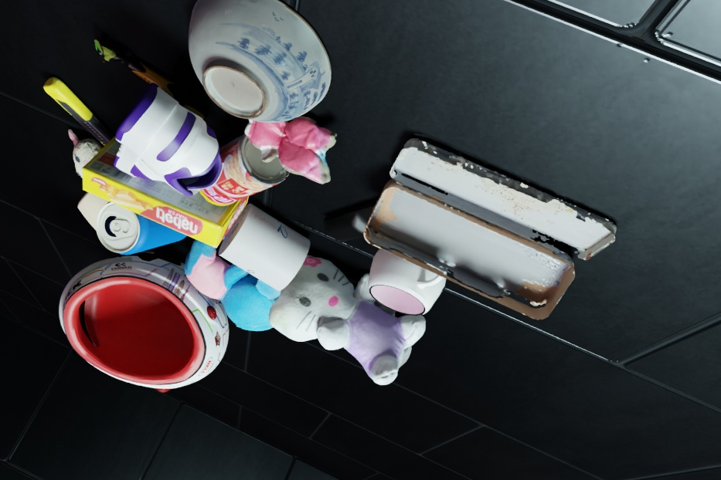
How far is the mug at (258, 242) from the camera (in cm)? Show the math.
Opposite edges: (232, 227), (299, 269)
True span across the view ≈ 11.2 cm
Span in pixels = sqrt((299 - 232)^2 + (269 - 227)^2) = 79 px
Focal length ≈ 710 px
Depth = focal length * true span / span in pixels = 710 * 11.2 / 79 = 100.7 cm
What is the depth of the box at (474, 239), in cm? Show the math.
Opposite edges: (399, 150), (610, 244)
True span across the view ≈ 23.6 cm
Span in pixels = sqrt((610 - 399)^2 + (244 - 150)^2) = 231 px
Depth = focal length * true span / span in pixels = 710 * 23.6 / 231 = 72.5 cm
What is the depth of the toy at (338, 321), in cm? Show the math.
Opposite edges: (280, 291), (409, 357)
True span across the view ≈ 20.2 cm
Span in pixels = sqrt((409 - 280)^2 + (357 - 291)^2) = 145 px
Depth = focal length * true span / span in pixels = 710 * 20.2 / 145 = 98.9 cm
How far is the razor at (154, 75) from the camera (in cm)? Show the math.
Opposite edges: (97, 52), (199, 110)
True span across the view ≈ 13.0 cm
Span in pixels = sqrt((199 - 97)^2 + (110 - 52)^2) = 117 px
Depth = focal length * true span / span in pixels = 710 * 13.0 / 117 = 78.9 cm
